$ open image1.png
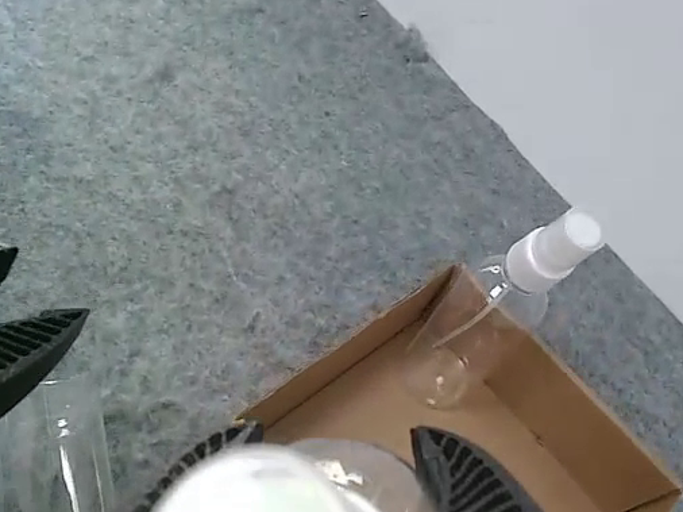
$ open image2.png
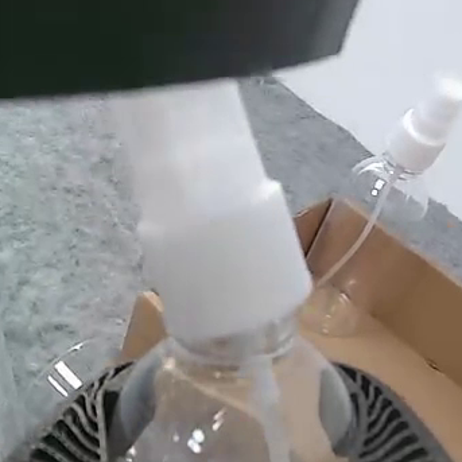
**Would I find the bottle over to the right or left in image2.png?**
right

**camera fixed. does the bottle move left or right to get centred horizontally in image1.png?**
left

